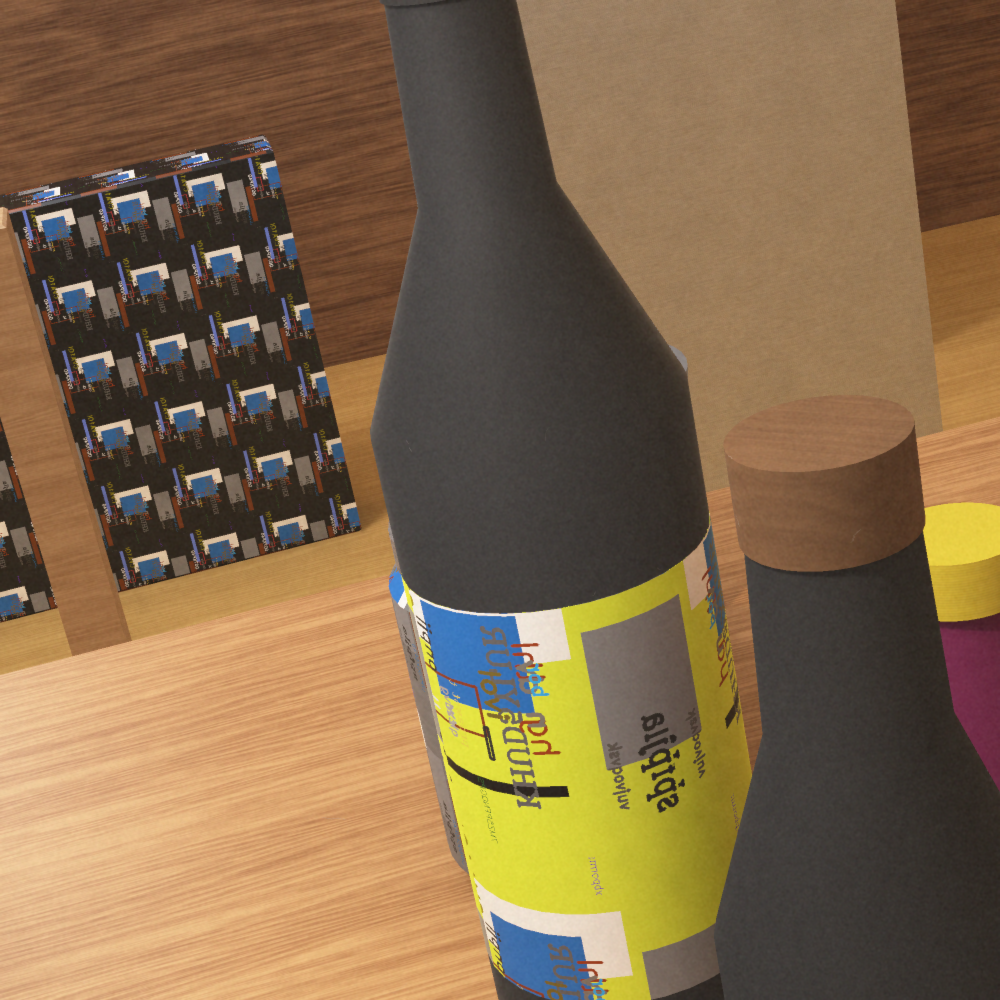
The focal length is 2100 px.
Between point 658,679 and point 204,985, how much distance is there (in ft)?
0.705

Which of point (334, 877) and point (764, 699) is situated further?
point (334, 877)

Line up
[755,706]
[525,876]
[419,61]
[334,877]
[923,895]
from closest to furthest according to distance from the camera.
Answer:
[923,895] → [419,61] → [525,876] → [334,877] → [755,706]

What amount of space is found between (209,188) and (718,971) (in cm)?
259.1

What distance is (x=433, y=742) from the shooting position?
0.631 metres

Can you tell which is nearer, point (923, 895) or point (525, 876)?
point (923, 895)

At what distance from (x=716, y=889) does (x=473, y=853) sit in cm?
6.1

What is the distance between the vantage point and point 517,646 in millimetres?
480

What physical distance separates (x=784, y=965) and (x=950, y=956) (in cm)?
2.7

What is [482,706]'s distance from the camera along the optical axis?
493 mm

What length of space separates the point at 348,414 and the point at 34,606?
0.770m

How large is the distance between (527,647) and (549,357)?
0.068m

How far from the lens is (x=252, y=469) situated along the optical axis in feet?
10.404

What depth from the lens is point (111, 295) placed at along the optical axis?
3034 mm

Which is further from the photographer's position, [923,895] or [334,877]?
[334,877]

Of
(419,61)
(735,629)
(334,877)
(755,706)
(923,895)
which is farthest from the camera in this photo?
(735,629)

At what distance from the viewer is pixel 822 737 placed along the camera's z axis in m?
0.337

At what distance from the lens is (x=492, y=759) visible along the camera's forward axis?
1.637ft

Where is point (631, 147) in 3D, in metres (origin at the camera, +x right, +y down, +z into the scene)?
(0.132, -0.353, 2.105)

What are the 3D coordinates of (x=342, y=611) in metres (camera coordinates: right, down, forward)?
(-0.064, 0.045, 0.848)

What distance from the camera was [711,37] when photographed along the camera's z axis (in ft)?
6.829

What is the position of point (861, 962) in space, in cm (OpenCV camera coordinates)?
(5.9, 7.5, 34.1)

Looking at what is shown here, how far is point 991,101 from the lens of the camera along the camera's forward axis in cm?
399.0
